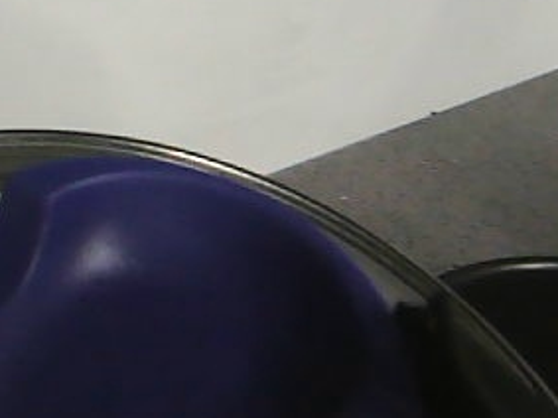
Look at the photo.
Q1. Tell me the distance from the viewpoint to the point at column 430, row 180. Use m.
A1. 0.57 metres

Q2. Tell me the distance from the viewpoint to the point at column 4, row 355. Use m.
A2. 0.11 metres

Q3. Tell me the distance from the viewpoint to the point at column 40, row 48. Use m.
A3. 0.39 metres

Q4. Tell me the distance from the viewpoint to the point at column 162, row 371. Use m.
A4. 0.11 metres

